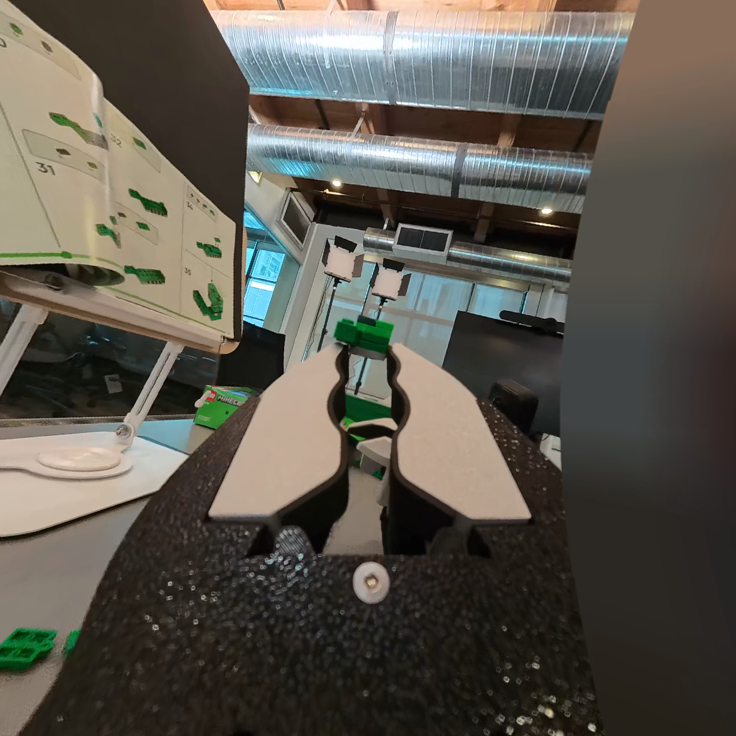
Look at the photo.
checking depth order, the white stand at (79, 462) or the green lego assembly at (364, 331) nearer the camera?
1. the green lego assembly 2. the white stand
1
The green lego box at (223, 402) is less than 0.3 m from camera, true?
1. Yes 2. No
2
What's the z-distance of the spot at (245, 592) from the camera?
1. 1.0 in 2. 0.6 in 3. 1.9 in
3
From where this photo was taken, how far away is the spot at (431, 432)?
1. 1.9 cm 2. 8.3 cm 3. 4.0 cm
2
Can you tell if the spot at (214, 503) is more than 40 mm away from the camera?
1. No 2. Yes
2
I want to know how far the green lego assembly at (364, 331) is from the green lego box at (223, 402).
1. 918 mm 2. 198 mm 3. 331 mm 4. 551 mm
4
